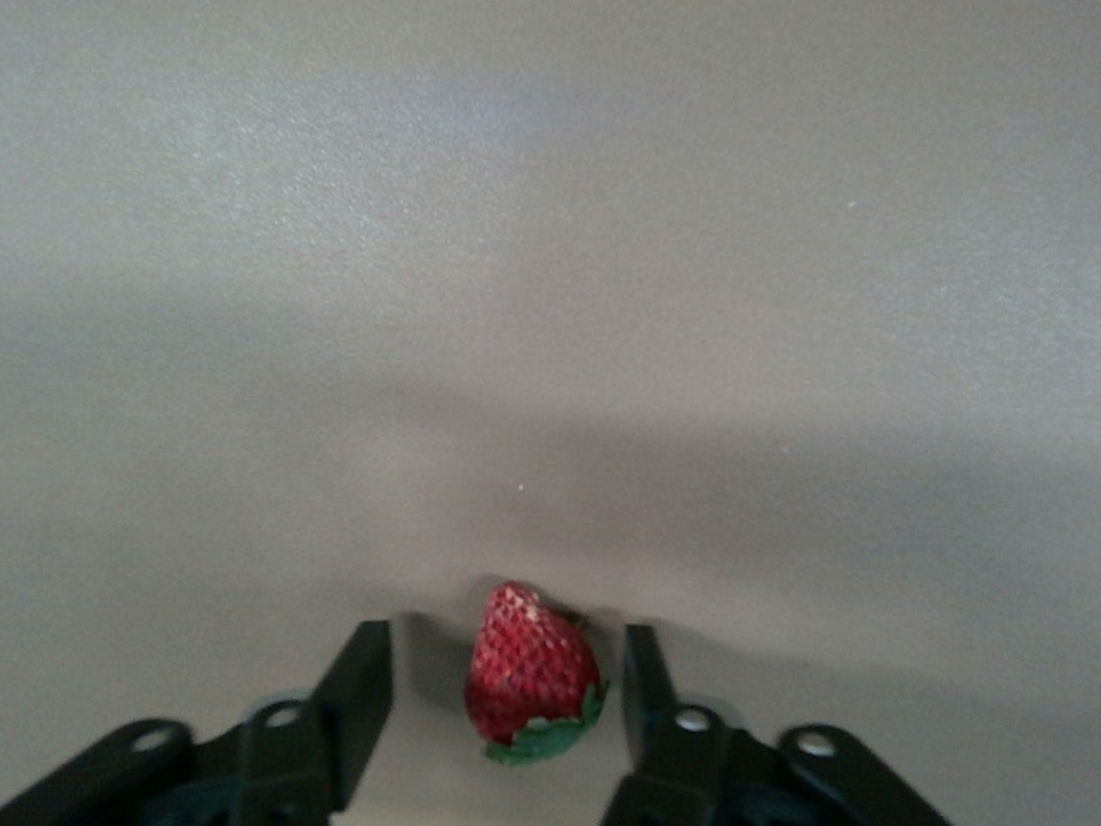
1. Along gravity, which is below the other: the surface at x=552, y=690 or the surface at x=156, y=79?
the surface at x=156, y=79
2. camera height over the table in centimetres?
15.4 centimetres
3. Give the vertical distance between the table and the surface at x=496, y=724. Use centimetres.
2.1 centimetres
